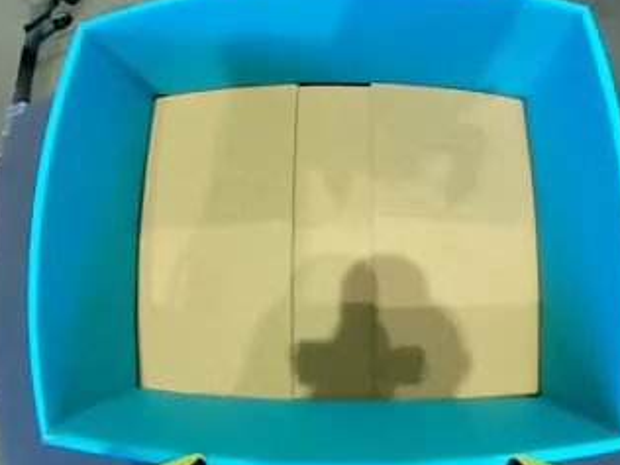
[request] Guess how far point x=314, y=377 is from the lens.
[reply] I'd estimate 12.9 in.
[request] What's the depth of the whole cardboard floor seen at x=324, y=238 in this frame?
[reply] Estimated at 13.6 in.
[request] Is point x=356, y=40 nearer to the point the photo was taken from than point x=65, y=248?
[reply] Nope.
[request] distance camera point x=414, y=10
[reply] The camera is 10.3 in from point x=414, y=10.
